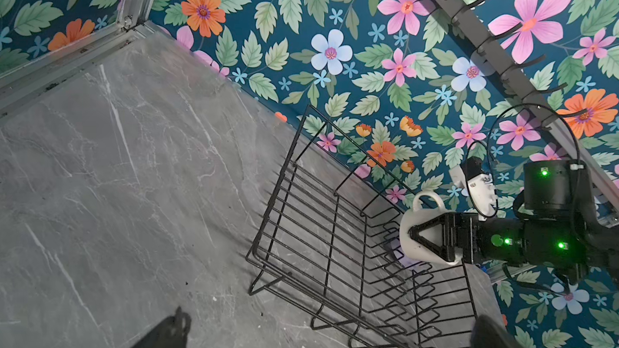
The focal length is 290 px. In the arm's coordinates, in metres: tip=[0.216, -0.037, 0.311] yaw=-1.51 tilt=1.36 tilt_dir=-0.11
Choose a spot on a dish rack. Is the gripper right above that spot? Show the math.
Dish rack: pixel (330, 260)
Where the gripper would land: below the picture
Gap right in the picture ≈ 0.232 m
Gap up in the picture ≈ 0.248 m
Picture right, in the arm's axes = (cos(yaw), sin(yaw)) = (cos(-1.51), sin(-1.51)) = (0.061, -0.998)
Picture up, in the arm's axes = (-sin(yaw), cos(yaw)) = (0.998, 0.061)
Move = gap right * picture right + gap up * picture up = 0.232 * (0.061, -0.998) + 0.248 * (0.998, 0.061) = (0.262, -0.216) m
Goal = tip + move = (0.216, -0.037) + (0.262, -0.216) = (0.478, -0.253) m
Distance to move = sqrt(0.262^2 + (-0.216)^2) = 0.340 m
Lined up (within 0.02 m)? 0.340 >= 0.02, so no
